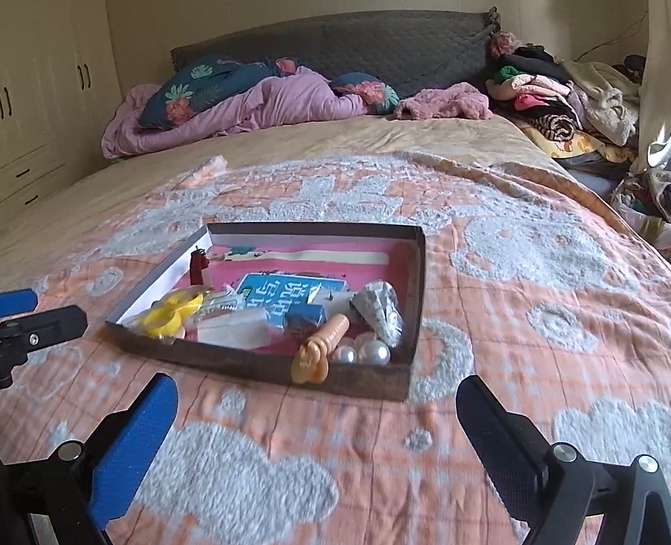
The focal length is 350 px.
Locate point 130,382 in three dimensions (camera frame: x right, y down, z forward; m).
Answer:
(-0.194, 0.104, 0.276)

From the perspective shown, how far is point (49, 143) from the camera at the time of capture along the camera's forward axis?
1706mm

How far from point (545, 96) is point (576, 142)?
0.246 m

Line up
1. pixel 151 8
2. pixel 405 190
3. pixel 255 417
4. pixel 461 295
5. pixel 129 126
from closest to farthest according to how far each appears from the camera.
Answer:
pixel 255 417 < pixel 461 295 < pixel 405 190 < pixel 129 126 < pixel 151 8

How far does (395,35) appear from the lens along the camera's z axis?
1.667 metres

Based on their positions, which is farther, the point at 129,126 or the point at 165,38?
the point at 165,38

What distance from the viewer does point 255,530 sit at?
0.174 meters

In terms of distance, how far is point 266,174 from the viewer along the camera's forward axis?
2.562 feet

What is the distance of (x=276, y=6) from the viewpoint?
1.811 m

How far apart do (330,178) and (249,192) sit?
0.554 ft

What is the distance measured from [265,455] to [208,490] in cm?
5.1

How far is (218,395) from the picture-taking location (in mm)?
263

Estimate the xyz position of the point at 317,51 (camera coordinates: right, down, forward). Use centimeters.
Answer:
(-9.3, -133.6, 179.2)

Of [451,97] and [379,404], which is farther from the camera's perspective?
[451,97]

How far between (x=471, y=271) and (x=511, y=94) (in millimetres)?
1445

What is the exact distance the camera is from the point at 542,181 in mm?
616

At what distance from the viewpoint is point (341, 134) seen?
114.9 cm

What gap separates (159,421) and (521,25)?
97.04 inches

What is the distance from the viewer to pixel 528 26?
1.508 metres

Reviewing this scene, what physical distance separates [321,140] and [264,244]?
756 mm

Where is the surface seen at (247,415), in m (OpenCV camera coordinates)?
(-0.069, 0.112, 0.250)

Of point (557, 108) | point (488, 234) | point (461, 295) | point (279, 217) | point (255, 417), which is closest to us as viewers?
point (255, 417)
